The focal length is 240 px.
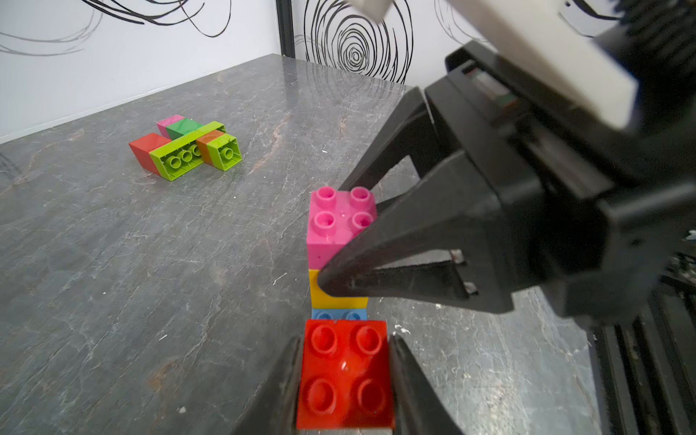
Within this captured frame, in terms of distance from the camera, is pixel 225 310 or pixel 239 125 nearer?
pixel 225 310

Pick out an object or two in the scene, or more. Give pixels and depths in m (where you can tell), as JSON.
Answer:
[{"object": "yellow brick", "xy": [339, 302]}, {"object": "pink brick", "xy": [340, 222], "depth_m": 0.107}, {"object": "red brick", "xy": [345, 376], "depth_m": 0.084}]

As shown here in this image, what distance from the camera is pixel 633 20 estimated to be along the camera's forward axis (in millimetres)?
63

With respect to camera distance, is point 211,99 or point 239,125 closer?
point 239,125

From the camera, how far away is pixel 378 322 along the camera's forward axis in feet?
0.312

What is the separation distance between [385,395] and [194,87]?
617 mm

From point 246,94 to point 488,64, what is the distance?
508mm

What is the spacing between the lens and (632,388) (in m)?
0.181

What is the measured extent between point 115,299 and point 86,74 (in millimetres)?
406

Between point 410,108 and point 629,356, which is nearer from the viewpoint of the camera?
point 410,108

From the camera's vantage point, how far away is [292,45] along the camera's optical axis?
28.01 inches

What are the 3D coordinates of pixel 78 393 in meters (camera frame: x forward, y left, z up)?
(0.157, 0.173, -0.105)

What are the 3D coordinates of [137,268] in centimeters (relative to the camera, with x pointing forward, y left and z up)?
(21.9, 18.8, -4.1)

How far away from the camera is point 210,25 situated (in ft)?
1.728

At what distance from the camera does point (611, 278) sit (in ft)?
0.190

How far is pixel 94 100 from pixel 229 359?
495 mm

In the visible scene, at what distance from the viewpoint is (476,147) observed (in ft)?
0.230

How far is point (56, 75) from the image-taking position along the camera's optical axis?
364mm
